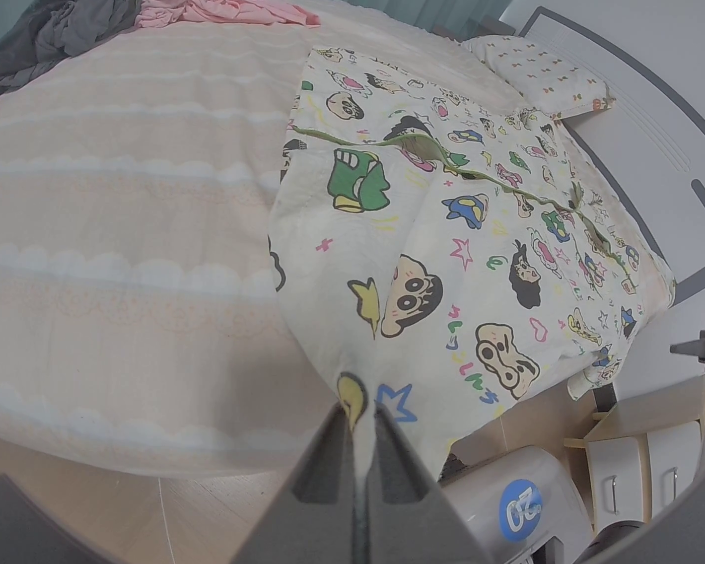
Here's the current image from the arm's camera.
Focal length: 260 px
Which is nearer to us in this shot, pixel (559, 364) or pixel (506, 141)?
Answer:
pixel (559, 364)
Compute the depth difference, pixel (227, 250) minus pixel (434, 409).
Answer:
22 millimetres
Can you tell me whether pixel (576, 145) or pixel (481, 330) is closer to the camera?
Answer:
pixel (481, 330)
